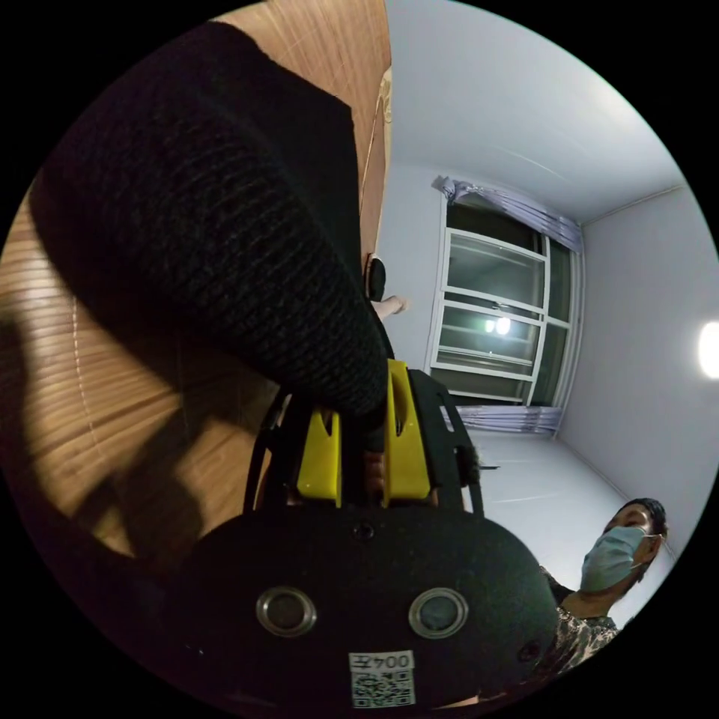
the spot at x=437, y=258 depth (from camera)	2.26 m
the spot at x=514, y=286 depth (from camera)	2.26 m
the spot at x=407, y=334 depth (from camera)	2.44 m
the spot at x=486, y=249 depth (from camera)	2.22 m
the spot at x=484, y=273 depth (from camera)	2.29 m
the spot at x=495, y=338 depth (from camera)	2.46 m
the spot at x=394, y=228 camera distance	2.18 m
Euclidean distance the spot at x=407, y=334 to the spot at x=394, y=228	1.28 m
